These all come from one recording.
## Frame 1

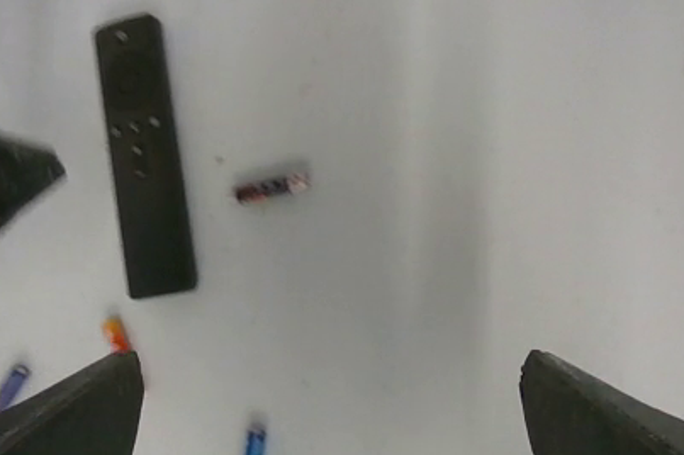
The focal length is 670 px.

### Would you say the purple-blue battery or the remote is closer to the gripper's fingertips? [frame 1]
the remote

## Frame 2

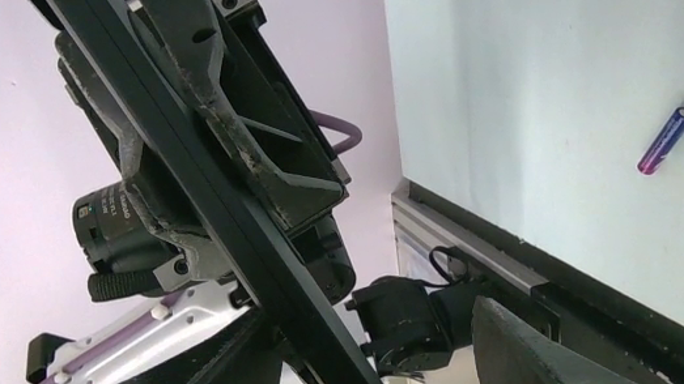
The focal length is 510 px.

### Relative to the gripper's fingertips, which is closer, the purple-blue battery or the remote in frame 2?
the remote

